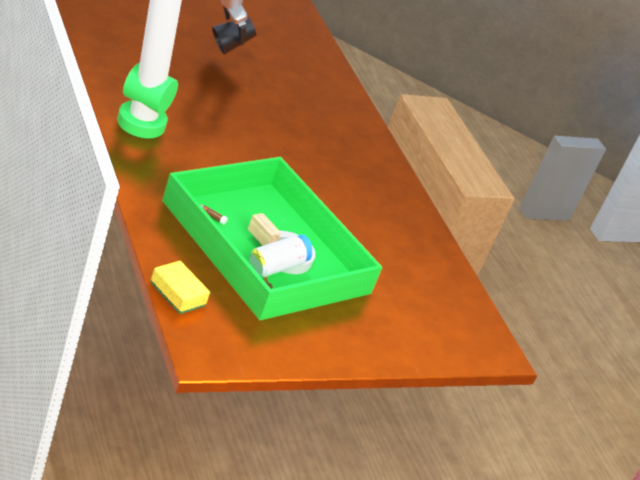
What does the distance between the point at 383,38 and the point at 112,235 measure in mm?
1864

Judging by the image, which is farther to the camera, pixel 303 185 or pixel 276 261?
pixel 303 185

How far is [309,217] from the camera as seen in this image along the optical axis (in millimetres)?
3041

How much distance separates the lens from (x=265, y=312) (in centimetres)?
273.6

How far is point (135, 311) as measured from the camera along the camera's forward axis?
12.981ft

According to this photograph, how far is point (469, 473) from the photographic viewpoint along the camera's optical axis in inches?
151.34

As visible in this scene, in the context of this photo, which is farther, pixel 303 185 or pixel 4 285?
pixel 303 185

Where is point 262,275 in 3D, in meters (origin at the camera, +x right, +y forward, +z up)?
(-0.119, 2.805, -0.074)

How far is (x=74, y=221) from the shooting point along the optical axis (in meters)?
2.327

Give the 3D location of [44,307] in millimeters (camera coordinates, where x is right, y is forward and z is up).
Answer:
(-508, 2498, -125)

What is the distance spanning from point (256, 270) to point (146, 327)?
3.858ft

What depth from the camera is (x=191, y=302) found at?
8.801 feet

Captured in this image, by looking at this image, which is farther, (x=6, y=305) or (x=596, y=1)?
(x=596, y=1)

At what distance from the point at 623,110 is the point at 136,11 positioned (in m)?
2.393

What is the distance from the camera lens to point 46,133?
251.9cm

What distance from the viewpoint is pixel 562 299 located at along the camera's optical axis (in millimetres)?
4675

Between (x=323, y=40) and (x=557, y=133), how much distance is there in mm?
1932
